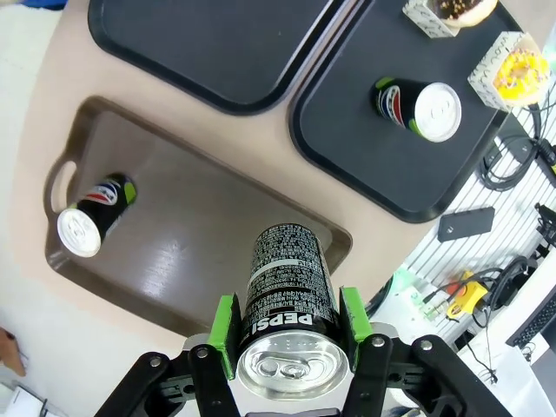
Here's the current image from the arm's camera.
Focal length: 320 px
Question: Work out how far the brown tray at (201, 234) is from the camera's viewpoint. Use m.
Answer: 0.410 m.

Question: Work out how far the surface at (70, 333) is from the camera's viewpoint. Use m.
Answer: 1.653 m.

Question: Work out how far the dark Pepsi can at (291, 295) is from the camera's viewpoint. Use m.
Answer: 0.131 m.

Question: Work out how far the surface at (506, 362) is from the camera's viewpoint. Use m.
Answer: 0.617 m.

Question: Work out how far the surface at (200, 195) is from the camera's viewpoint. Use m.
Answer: 0.385 m.

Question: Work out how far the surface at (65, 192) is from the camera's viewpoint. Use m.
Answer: 0.365 m.

